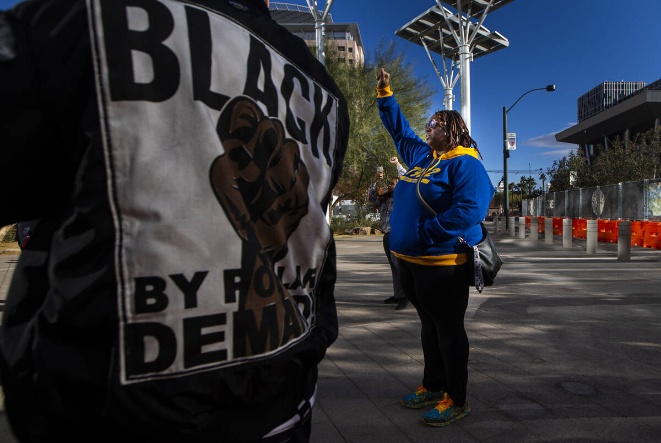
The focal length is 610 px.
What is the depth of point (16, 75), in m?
1.46
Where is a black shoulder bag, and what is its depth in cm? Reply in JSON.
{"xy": [475, 254], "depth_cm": 319.5}
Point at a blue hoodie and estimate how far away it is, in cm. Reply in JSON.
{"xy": [439, 191], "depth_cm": 318.6}
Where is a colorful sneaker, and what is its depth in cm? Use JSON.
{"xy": [445, 412], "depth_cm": 325.6}
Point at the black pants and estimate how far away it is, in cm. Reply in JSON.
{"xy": [440, 324], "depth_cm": 317.5}
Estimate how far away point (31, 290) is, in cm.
151.6
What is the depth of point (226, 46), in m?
1.68
